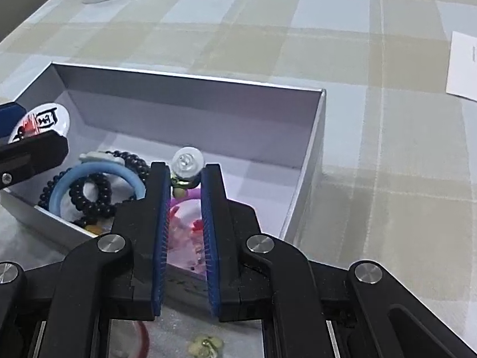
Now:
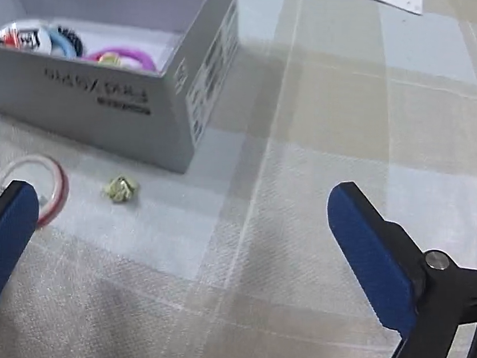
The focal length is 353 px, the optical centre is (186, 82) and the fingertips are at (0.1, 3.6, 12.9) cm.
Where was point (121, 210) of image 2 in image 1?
out of view
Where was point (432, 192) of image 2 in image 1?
out of view
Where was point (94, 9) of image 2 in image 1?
[166, 131]
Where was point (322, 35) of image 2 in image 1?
[407, 152]
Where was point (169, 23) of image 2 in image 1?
[249, 150]
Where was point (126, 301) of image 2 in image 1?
out of view
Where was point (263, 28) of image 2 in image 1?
[347, 152]
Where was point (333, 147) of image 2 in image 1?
[419, 290]
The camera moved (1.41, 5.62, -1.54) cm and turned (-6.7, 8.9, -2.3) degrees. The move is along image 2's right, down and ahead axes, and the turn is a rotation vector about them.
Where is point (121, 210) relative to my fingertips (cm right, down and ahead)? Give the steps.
Same point in image 1: out of view, so can't triangulate
Estimated depth ≈ 15.0 cm
Right of the camera ≈ -2.9 cm
Down from the camera ≈ 5.8 cm
Offset = (right, down, depth) − fingertips = (-2.9, 5.8, 15.0) − (0.1, 3.6, 12.9) = (-3.0, 2.2, 2.1) cm
Between the fingers? no
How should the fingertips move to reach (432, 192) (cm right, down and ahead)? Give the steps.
Same point in image 1: out of view, so can't triangulate
Estimated depth ≈ 13.4 cm
Right of the camera ≈ 11.9 cm
Down from the camera ≈ 5.3 cm
Offset = (right, down, depth) − fingertips = (11.9, 5.3, 13.4) − (0.1, 3.6, 12.9) = (11.8, 1.7, 0.5) cm
Between the fingers? no
